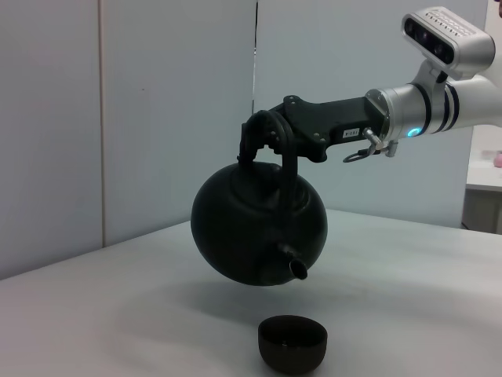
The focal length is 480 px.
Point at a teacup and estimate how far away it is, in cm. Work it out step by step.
Location: (293, 343)
Endpoints: (259, 345), (326, 345)
Apparent size = 326 - 259 = 67 px
True size ≈ 4.9 cm
Distance from the camera = focal length * true size / apparent size = 480 * 4.9 / 67 = 35.1 cm
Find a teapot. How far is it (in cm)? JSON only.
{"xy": [259, 228], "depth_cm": 38.4}
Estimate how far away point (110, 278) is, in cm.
53.2
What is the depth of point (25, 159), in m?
0.526
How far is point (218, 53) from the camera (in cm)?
82.4
